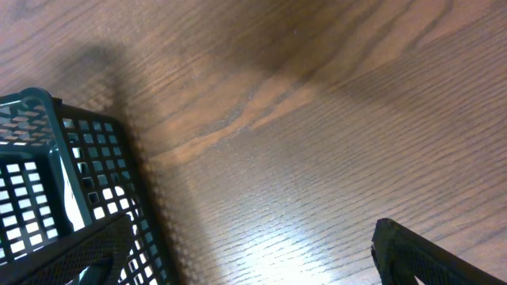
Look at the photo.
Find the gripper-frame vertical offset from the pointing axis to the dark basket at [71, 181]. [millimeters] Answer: down 27
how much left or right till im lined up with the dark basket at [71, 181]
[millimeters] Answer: left 124
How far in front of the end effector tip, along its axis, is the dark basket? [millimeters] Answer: 75
